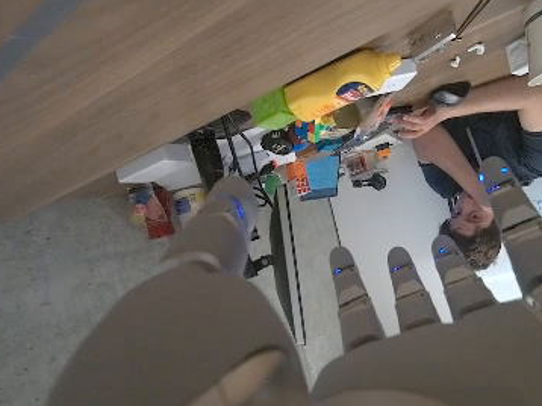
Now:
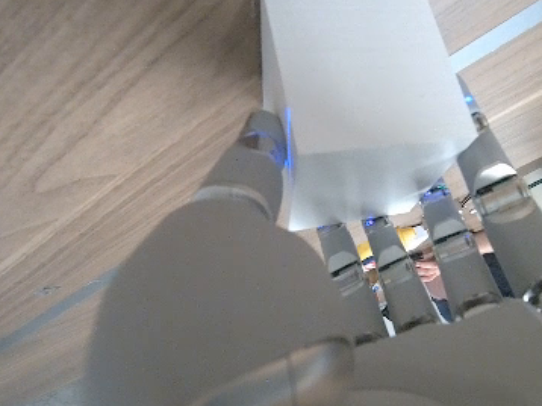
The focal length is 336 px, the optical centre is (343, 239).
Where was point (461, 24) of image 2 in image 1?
out of view
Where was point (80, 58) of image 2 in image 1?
out of view
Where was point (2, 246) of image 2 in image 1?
out of view
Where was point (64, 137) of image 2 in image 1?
out of view
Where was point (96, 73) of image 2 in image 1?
out of view
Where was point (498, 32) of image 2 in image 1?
out of view
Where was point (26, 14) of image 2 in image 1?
out of view
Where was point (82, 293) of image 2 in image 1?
[6, 56]
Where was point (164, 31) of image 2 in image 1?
out of view
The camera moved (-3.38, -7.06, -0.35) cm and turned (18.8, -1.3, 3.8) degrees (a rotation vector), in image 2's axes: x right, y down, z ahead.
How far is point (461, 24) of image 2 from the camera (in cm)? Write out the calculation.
Same point in image 1: out of view, so can't triangulate
Estimated depth ~ 17.8 cm
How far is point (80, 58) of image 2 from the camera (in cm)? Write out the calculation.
Same point in image 1: out of view, so can't triangulate
Estimated depth ~ 12.6 cm
